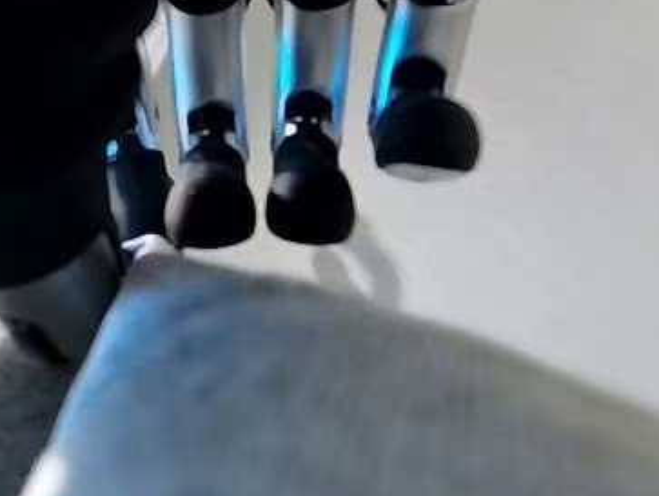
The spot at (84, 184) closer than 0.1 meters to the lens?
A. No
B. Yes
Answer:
B
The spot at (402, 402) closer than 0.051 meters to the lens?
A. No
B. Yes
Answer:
A
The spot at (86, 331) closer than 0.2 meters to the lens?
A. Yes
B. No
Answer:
A
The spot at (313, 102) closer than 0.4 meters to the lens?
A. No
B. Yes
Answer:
B
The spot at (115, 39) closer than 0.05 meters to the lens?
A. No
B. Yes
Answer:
A
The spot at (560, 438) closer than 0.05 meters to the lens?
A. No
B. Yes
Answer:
A
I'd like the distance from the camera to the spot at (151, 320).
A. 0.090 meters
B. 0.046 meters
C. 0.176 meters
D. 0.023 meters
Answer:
A
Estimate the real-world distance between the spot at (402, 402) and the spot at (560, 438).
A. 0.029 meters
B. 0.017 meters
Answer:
A
